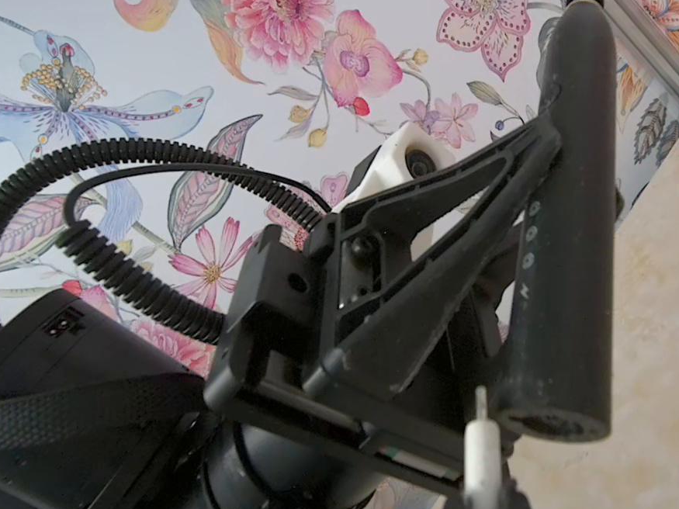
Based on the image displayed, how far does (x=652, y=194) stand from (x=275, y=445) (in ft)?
1.902

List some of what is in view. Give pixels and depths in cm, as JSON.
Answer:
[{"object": "thin white charging plug", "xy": [475, 456], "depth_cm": 9.1}]

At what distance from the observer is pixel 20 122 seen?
0.630 meters

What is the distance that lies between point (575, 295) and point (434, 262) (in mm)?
36

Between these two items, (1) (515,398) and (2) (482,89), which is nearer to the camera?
(1) (515,398)

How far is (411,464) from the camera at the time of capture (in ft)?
0.469

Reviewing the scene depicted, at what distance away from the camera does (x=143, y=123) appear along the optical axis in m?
0.635

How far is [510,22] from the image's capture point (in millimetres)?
636

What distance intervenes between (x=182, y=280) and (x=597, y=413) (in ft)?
1.978

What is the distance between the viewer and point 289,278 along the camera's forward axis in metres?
0.155

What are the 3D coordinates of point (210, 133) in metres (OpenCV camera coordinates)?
(-0.133, -0.127, 0.639)

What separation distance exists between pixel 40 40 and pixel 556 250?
645 mm

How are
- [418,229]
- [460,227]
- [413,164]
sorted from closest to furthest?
1. [460,227]
2. [418,229]
3. [413,164]

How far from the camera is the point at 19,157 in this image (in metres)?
0.634

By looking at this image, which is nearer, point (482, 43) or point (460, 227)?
point (460, 227)

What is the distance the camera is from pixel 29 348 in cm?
18.2

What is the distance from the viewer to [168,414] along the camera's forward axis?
186 mm

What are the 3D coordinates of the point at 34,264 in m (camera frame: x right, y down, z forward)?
(-0.298, 0.008, 0.646)
